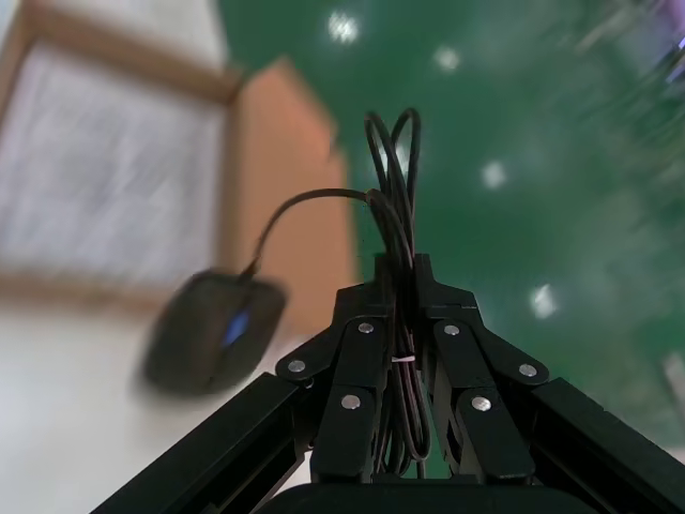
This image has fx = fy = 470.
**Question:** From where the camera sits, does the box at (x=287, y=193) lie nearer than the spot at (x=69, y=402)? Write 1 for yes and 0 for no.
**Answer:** 0

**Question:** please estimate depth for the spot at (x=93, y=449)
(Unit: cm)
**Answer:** 31.6

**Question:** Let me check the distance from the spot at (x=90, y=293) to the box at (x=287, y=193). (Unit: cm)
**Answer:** 19.0

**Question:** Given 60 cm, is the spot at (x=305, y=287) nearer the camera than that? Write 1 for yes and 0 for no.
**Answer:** 1

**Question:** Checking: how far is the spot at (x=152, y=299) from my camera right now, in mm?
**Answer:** 333

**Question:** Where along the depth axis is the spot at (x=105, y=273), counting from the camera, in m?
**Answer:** 0.357

